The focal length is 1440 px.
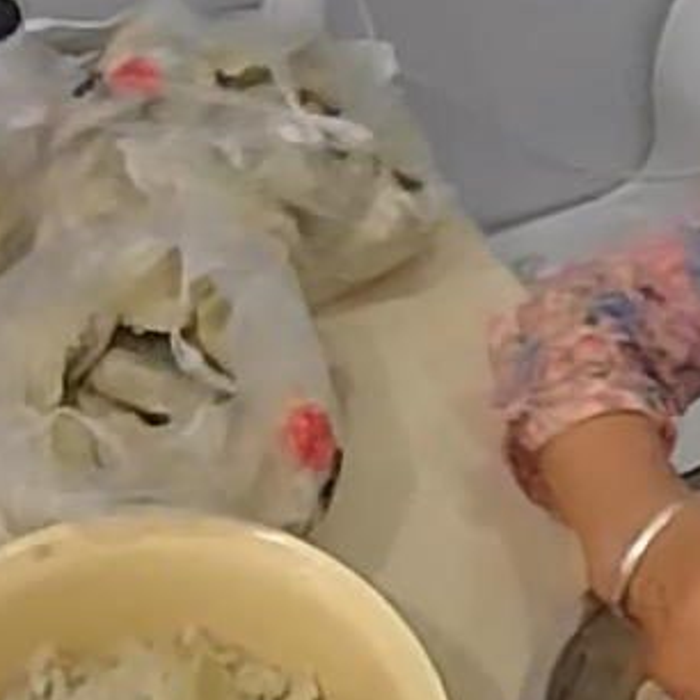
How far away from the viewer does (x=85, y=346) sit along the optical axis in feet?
2.781

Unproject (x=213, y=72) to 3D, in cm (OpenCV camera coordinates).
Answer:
(-9.0, -18.4, 97.4)

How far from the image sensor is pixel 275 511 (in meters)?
0.729

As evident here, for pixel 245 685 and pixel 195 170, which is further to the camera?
pixel 195 170

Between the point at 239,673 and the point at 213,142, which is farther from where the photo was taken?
the point at 213,142

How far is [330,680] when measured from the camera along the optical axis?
2.371ft

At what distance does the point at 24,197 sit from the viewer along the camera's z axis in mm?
950

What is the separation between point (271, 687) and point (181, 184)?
33.0 centimetres

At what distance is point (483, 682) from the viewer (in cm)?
78.5

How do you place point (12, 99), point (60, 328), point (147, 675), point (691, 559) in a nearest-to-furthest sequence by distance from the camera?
point (691, 559), point (147, 675), point (60, 328), point (12, 99)

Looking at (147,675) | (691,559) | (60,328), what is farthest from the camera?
(60,328)

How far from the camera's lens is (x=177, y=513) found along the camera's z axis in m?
0.731

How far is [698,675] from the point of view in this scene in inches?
23.32

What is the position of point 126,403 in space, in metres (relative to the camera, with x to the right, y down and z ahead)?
(-0.128, 0.031, 0.836)

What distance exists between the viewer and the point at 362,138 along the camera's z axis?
936 millimetres

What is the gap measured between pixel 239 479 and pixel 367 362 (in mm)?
182

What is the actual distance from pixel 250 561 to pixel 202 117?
0.323 m

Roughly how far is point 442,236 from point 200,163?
193mm

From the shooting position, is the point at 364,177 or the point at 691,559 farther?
the point at 364,177

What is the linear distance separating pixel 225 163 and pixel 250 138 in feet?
0.073

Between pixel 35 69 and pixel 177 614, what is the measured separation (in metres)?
0.420

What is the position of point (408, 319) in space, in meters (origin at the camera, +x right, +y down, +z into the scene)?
(0.038, -0.020, 0.929)

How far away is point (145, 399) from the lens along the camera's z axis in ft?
2.735
